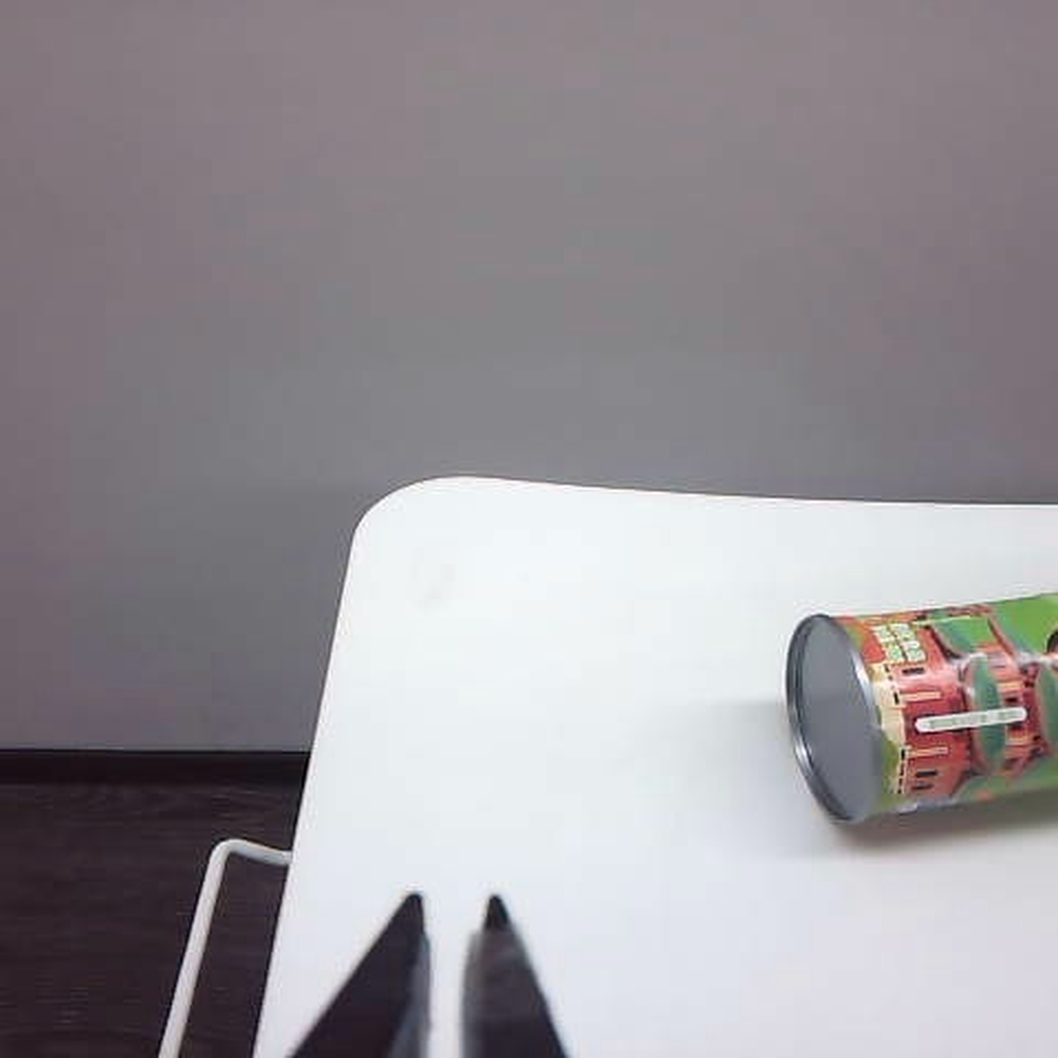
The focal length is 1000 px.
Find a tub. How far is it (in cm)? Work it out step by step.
Pixel: (1026, 702)
Endpoints: (1006, 600), (1026, 793)
Size in the image = √((1026 − 1006)² + (793 − 600)²) = 194 px
Real size ≈ 6.1 cm
Distance = focal length × real size ÷ size in the image = 1000 × 6.1 ÷ 194 = 31.4 cm
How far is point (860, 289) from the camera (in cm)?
79.7
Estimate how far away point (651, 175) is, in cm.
74.1
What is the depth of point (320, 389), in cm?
85.6
